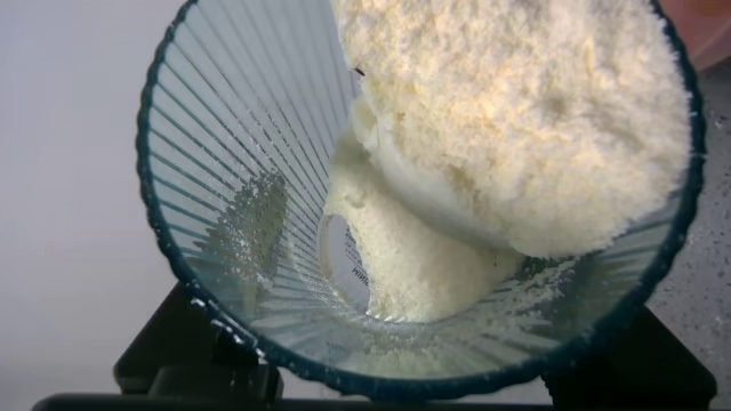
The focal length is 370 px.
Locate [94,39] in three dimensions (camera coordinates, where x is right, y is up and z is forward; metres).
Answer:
(-0.245, 0.153, 0.339)

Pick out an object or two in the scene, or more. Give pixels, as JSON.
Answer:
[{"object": "cup", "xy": [246, 171]}]

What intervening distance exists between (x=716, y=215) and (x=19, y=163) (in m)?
0.575

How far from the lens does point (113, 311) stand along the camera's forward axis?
386mm

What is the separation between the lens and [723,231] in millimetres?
232

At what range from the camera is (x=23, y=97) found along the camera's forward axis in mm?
345

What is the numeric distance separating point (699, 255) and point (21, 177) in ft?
1.888

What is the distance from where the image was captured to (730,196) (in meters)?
0.228

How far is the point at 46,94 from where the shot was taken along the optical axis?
13.62 inches

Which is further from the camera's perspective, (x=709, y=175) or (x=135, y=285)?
(x=135, y=285)

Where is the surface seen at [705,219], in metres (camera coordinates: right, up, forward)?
(0.230, -0.010, 0.242)

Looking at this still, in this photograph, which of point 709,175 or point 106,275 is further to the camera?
point 106,275

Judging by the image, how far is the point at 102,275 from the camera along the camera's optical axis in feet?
1.243

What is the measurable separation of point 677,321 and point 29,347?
606 millimetres

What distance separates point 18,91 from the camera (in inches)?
13.55

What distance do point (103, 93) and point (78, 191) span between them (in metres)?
0.101

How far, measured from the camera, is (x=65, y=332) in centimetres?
39.2
